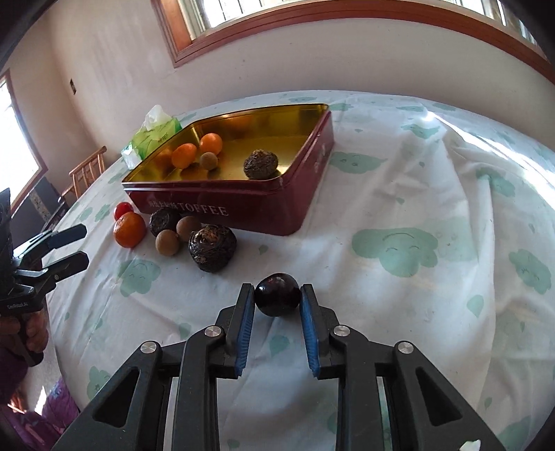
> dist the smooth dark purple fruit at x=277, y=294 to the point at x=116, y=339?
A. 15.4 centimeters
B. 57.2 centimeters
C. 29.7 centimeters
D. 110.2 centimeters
A
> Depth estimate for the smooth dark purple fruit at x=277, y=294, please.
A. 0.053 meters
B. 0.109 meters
B
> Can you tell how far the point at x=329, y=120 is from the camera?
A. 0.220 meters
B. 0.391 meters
A
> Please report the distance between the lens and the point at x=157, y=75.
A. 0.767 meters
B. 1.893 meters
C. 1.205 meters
A
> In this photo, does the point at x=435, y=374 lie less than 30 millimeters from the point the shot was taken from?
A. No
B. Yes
A
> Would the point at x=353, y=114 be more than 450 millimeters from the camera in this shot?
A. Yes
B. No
B
